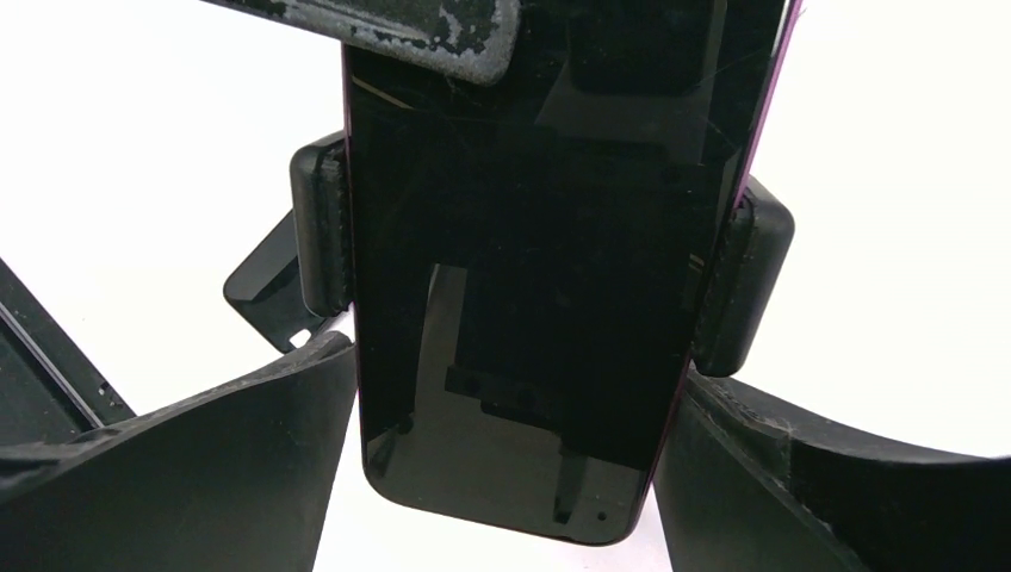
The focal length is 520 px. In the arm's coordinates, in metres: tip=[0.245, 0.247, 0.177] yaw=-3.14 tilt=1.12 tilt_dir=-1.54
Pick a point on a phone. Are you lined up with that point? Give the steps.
Phone: at (545, 184)
Where the gripper would land if lowered vertically: (493, 346)
Error right in the image ≈ 0.013 m
Error up in the image ≈ 0.020 m
Image right, in the arm's axes = (cos(yaw), sin(yaw)) = (cos(-3.14), sin(-3.14)) = (-1.000, -0.002)
Image up, in the arm's axes = (-sin(yaw), cos(yaw)) = (0.002, -1.000)
Move = error right · image right + error up · image up = 0.013 · (-1.000, -0.002) + 0.020 · (0.002, -1.000) = (-0.013, -0.020) m
New position = tip + move = (0.245, 0.247) + (-0.013, -0.020) = (0.232, 0.227) m
Length of the move = √((-0.013)² + (-0.020)²) = 0.024 m
Lined up (within 0.02 m)? 0.024 ≥ 0.02, so no
